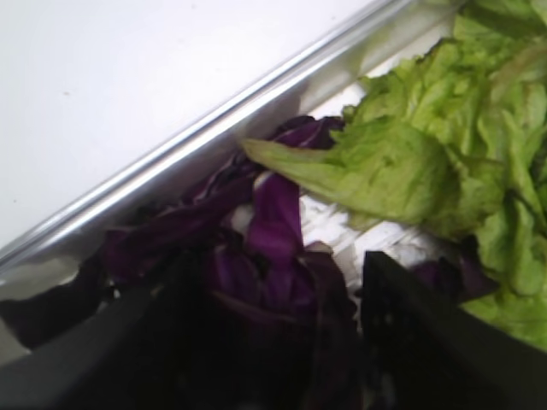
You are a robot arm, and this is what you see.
Operator: What distance separates pixel x=459, y=324 from the camera (centimeters)? Tell me briefly.
Robot: Approximately 7.8 centimeters.
Operator: Which is at a greater distance from the camera, pixel x=261, y=66 or pixel x=260, y=262? Answer in a sentence.
Robot: Pixel x=261, y=66, it's more distant.
Operator: How far is it from pixel x=95, y=267 over to pixel x=459, y=324 (centimeters)? Tell me briefly.
Robot: approx 10.1 centimeters
Operator: How far does pixel x=532, y=117 lie from the point of view of this shot (centimeters)? Answer in a sentence.
Robot: The depth is 12.1 centimeters.
Operator: At what distance from the camera does pixel x=95, y=267 appear (centimeters)? Tell me briefly.
Robot: Estimated at 12.8 centimeters.
Operator: Based on this photo, what's the distance between pixel x=260, y=262 and pixel x=261, y=66 (centimeters)? Tell me briefly.
Robot: Approximately 7.0 centimeters.
Operator: Camera distance of pixel x=316, y=221 (centimeters)? Tell me briefly.
Robot: Looks like 14.0 centimeters.
